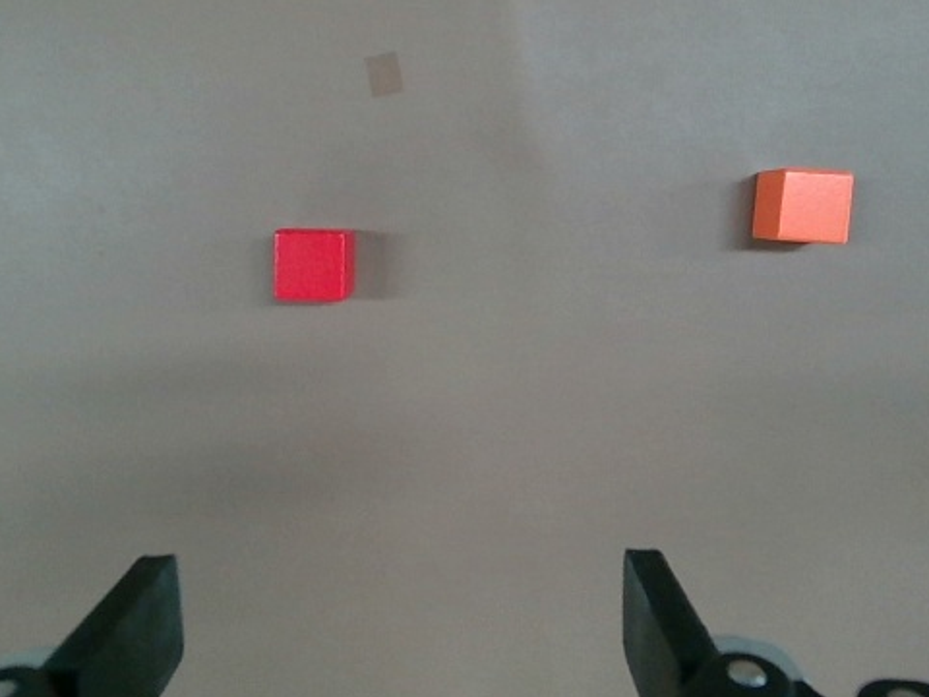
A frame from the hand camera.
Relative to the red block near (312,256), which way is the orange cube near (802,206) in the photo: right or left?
right

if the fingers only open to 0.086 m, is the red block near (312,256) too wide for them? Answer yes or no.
No.

